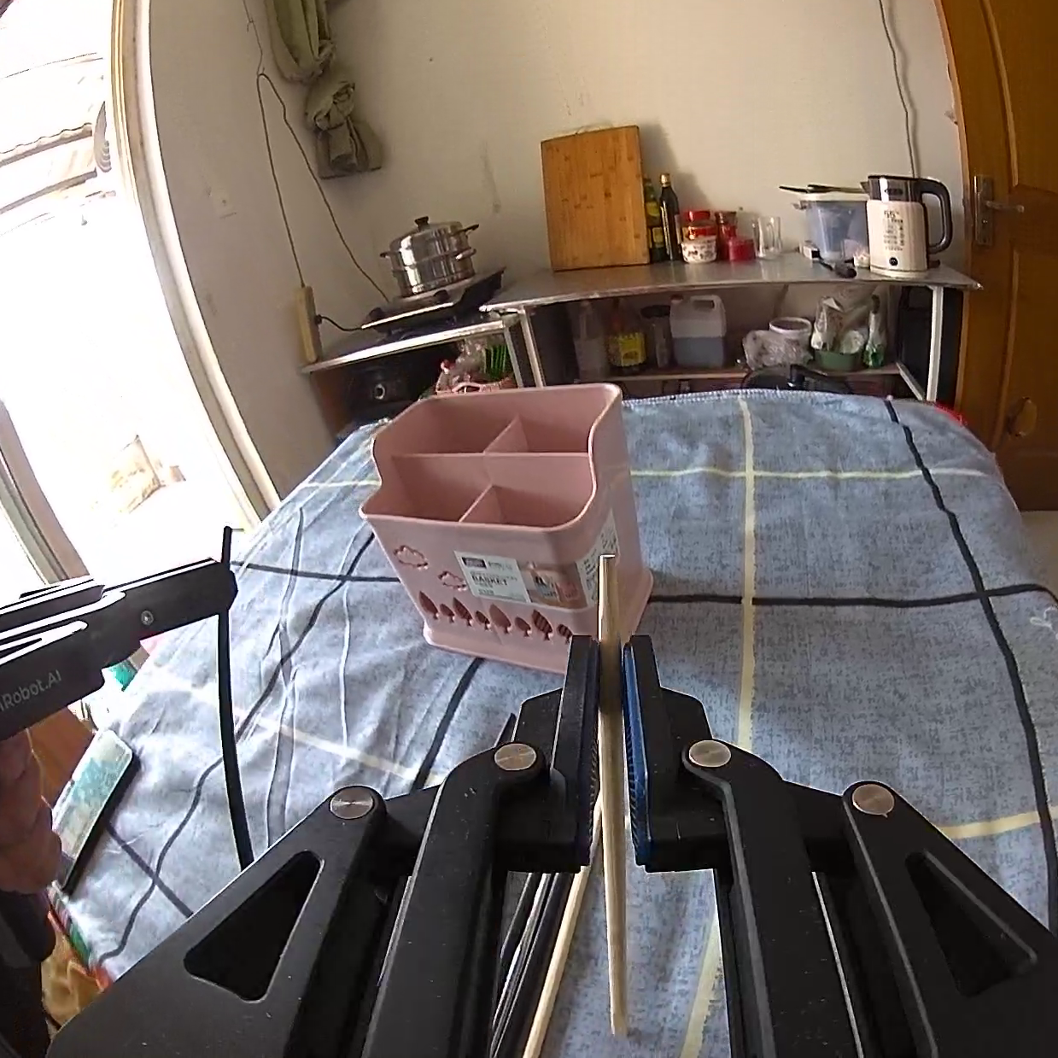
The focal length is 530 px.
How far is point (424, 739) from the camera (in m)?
0.279
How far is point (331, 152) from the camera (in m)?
1.268
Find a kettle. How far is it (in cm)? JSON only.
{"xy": [895, 207], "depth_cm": 86.1}
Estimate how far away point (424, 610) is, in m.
0.335
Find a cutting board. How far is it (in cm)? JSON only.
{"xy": [591, 173], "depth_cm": 130.7}
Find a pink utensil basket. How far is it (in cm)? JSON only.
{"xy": [501, 500], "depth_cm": 30.1}
